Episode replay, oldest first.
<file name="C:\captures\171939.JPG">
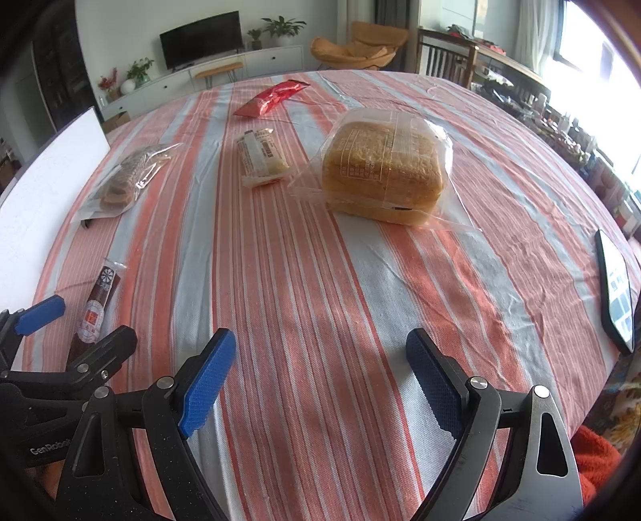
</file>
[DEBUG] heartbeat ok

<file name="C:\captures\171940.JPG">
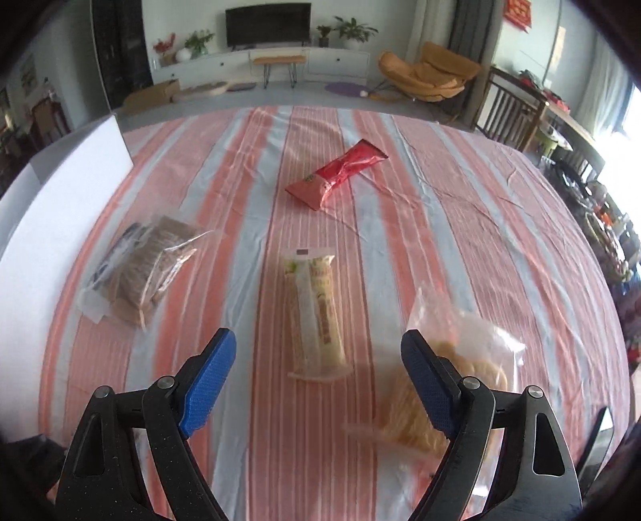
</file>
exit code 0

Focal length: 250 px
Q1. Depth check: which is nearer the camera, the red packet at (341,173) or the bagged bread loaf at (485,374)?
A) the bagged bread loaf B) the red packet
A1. A

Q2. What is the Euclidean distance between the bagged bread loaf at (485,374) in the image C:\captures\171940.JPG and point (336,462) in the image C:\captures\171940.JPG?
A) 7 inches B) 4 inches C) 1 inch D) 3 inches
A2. B

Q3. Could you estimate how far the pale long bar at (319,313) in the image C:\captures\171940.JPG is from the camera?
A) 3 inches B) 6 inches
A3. B

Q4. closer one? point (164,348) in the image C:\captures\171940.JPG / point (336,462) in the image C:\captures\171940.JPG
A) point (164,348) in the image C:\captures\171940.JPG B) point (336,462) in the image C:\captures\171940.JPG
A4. B

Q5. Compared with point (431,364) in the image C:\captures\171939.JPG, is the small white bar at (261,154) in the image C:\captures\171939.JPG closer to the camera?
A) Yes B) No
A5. B

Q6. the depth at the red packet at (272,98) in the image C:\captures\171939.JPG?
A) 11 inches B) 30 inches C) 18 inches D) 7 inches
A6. A

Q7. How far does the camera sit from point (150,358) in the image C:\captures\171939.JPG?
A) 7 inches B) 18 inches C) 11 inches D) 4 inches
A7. D

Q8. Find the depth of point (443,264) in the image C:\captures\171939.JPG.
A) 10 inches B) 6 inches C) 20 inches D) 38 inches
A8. B

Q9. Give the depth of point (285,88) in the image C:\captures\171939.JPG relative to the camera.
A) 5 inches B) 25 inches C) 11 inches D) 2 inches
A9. C

